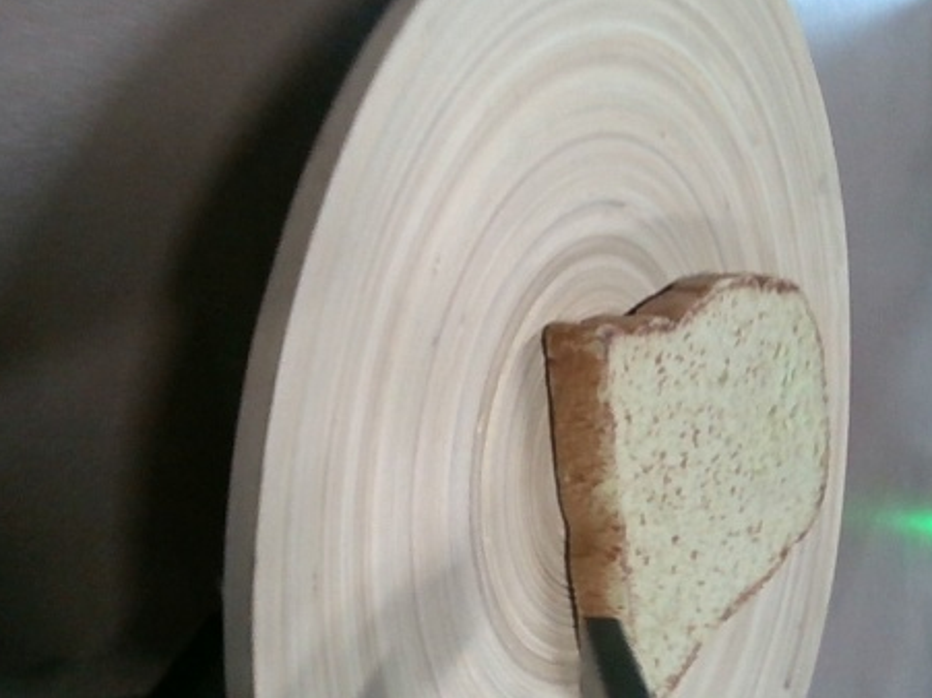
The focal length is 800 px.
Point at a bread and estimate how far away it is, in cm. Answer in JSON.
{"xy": [713, 440], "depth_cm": 25.5}
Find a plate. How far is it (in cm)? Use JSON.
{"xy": [414, 496], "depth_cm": 16.8}
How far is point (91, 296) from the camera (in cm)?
13.3
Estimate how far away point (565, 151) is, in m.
0.203
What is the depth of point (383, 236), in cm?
13.8
